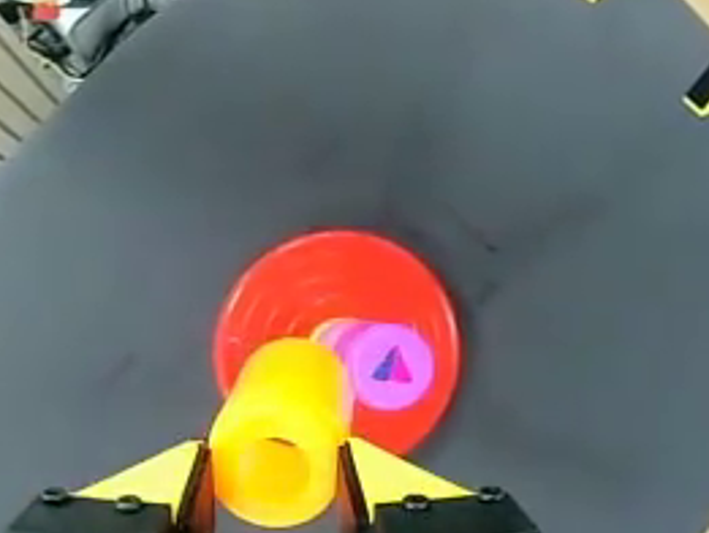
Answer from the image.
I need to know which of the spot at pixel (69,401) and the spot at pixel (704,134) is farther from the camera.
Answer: That would be the spot at pixel (704,134).
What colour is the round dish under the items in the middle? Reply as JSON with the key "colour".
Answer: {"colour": "red"}
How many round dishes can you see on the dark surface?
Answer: There is one round dish.
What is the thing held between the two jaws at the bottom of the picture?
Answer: It is a yellow-orange cylinder that looks like a cup.
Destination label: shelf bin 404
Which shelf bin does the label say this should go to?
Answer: It should go to shelf bin 404.
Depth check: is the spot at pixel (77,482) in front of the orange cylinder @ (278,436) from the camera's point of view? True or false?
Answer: False
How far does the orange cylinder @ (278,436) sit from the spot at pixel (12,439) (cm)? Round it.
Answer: They're about 39 cm apart.
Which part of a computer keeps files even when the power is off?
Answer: The storage drive
